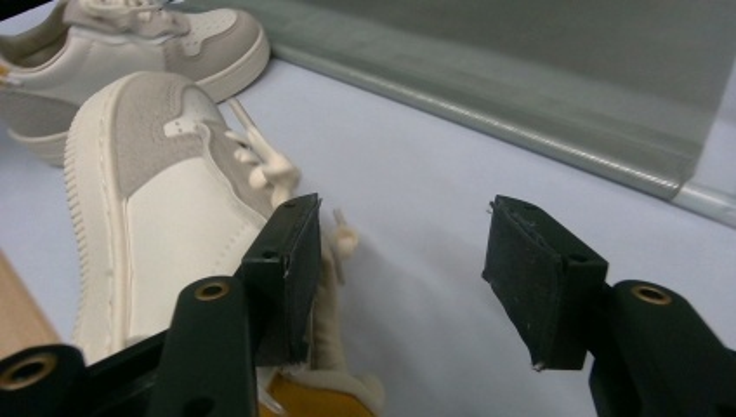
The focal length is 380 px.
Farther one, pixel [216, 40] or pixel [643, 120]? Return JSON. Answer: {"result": "pixel [216, 40]"}
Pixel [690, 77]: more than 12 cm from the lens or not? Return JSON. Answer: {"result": true}
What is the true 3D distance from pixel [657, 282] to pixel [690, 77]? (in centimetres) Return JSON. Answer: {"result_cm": 14.8}
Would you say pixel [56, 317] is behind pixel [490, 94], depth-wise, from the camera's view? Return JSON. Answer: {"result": false}
